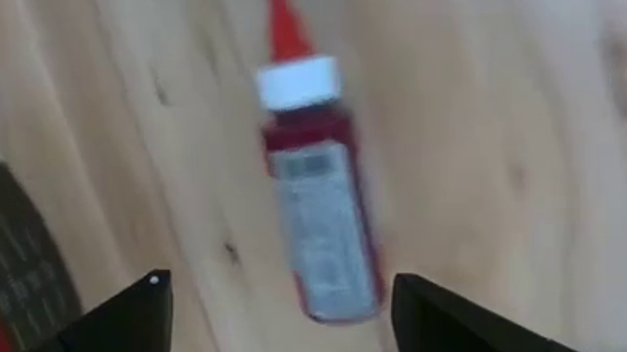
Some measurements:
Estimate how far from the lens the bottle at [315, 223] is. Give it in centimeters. 18.8 cm.
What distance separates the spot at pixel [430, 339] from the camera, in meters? Roughly 0.092 m from the viewpoint.
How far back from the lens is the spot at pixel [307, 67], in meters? That's 0.180 m.
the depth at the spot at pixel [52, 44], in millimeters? It's about 221 mm away.
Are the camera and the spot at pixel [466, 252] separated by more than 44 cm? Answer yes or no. no
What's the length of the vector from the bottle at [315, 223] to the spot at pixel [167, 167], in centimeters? Around 8.0 cm.
